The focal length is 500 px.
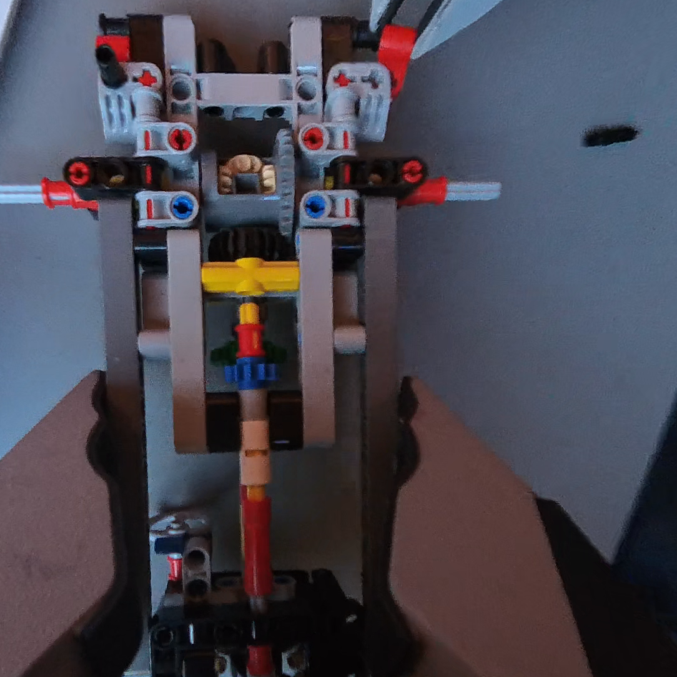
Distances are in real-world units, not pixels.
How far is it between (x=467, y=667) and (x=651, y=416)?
249 millimetres

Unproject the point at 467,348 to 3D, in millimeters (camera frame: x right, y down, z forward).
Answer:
(49, 7, 216)

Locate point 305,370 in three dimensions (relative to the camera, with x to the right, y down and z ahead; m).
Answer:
(-0.009, 0.009, 0.125)

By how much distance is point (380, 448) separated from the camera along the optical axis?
0.128m

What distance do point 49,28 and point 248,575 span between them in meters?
0.156

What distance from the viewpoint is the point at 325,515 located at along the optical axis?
19.0 cm

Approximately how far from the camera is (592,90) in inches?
9.20

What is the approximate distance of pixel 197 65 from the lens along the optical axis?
0.453 ft

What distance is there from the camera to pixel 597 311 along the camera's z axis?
9.72 inches

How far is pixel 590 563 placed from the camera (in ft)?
0.260

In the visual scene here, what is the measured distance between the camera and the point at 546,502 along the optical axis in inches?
3.62

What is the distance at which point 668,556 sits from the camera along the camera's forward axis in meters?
0.340

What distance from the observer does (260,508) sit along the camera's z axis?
0.119m

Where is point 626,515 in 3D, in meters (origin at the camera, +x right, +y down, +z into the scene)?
(0.142, 0.094, 0.270)
